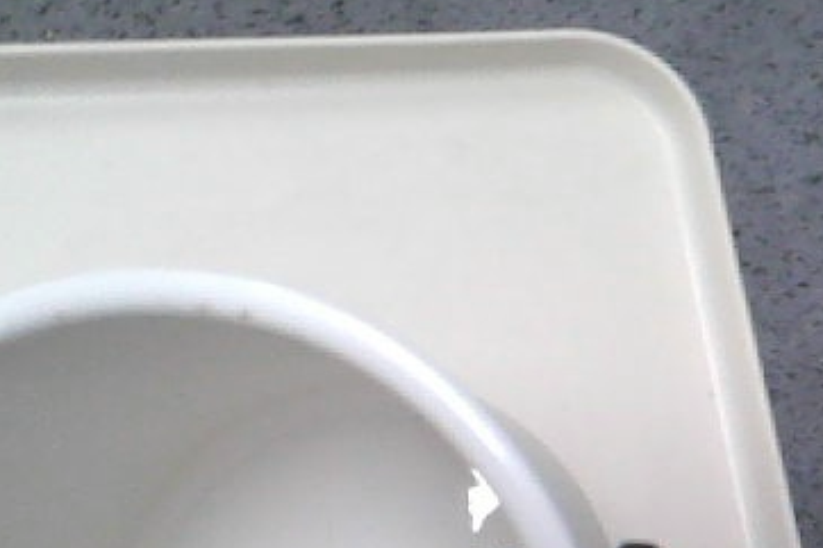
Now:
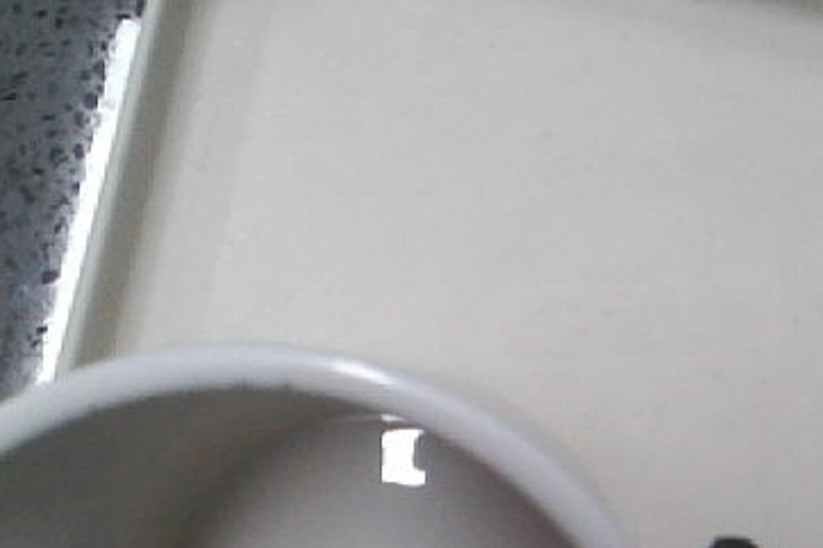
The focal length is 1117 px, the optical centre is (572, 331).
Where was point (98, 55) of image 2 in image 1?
out of view
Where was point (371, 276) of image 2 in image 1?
hidden
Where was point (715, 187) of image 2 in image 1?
[316, 221]
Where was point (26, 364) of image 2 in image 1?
out of view
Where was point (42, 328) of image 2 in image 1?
out of view
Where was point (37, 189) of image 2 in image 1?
out of view
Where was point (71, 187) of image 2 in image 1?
out of view
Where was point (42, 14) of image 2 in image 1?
out of view
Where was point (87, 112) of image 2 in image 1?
out of view
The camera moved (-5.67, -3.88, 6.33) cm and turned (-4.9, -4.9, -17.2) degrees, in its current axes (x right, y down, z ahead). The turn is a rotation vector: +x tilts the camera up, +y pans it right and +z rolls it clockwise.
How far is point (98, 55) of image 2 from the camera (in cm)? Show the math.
Match in image 1: out of view, so can't triangulate
Depth ≈ 21.4 cm
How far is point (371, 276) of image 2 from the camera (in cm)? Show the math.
Match in image 1: hidden, so can't triangulate
Depth ≈ 21.5 cm
